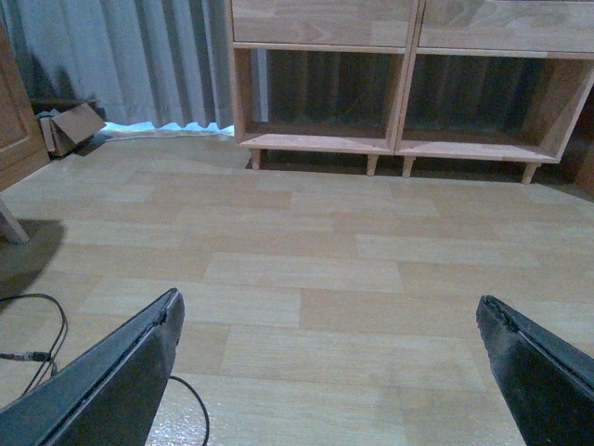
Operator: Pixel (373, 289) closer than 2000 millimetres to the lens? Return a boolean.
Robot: true
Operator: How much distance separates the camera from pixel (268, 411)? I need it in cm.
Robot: 63.8 centimetres
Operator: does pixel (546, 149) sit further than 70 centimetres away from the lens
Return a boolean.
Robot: true
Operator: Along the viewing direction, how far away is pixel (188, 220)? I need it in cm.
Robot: 115.0 centimetres
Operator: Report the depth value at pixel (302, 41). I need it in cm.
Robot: 118.0 centimetres
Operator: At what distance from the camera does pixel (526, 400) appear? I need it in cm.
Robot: 8.2 centimetres
